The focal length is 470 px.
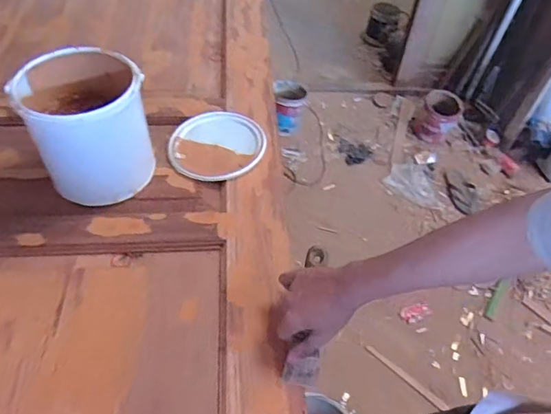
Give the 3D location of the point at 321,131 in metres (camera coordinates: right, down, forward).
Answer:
(0.231, -0.374, 2.318)

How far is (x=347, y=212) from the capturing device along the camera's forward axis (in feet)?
6.540

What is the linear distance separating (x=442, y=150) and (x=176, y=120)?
175.1 cm

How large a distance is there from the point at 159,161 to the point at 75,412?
0.442m

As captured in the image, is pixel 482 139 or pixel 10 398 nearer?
pixel 10 398

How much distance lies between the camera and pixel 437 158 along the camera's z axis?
2.271 m

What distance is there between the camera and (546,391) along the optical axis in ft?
4.998

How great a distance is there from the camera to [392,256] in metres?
0.535

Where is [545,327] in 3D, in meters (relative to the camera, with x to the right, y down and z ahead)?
(0.954, 0.423, 1.645)

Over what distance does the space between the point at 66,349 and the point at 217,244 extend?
0.847 feet

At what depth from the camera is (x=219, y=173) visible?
2.760 feet

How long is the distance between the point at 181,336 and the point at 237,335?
0.076 m

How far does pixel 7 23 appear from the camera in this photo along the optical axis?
124.3cm

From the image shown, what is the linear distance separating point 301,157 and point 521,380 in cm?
122.9

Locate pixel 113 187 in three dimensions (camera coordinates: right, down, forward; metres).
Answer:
(-0.268, -0.032, 0.768)

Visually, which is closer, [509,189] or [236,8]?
[236,8]

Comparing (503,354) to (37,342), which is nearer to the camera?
(37,342)

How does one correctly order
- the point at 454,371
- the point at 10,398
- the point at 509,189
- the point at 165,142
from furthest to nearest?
the point at 509,189 → the point at 454,371 → the point at 165,142 → the point at 10,398

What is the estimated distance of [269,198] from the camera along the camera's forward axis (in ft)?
2.694

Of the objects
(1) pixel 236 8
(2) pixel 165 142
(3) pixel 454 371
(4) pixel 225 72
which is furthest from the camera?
(3) pixel 454 371

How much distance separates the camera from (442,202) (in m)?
2.072

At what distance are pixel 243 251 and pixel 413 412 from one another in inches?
39.98

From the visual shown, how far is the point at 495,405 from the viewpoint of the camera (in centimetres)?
57.3
